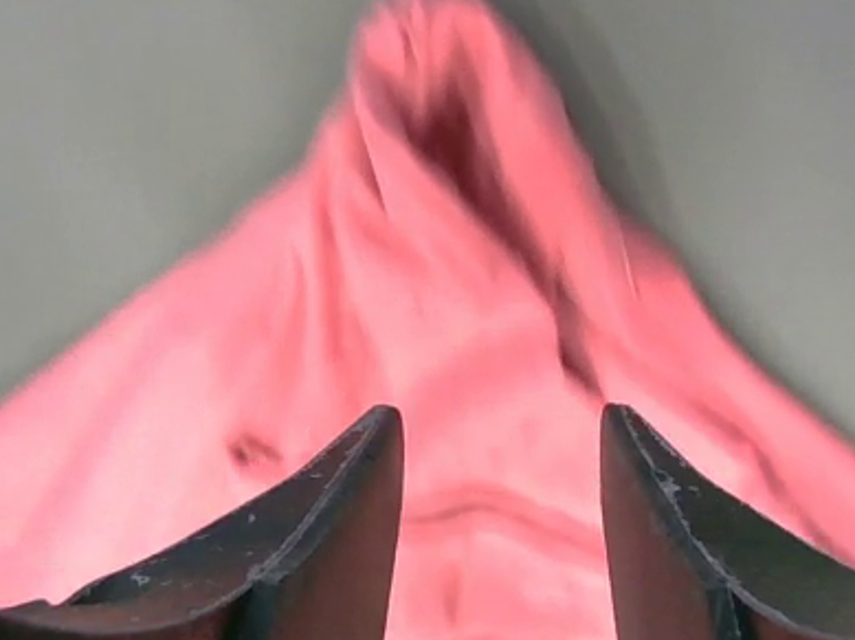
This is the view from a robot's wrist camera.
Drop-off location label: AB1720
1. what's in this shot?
A wrinkled pink cloth bunched to a peak on a plain grey surface, with two dark gripper fingers in the foreground.
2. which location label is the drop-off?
The drop-off is labelled AB1720.
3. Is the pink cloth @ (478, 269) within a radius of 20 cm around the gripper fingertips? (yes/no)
Yes.
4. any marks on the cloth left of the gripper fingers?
Yes, there's a small dark reddish-brown spot on it.
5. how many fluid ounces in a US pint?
There are 16 US fluid ounces in a US pint.
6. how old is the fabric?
can't tell from a photo
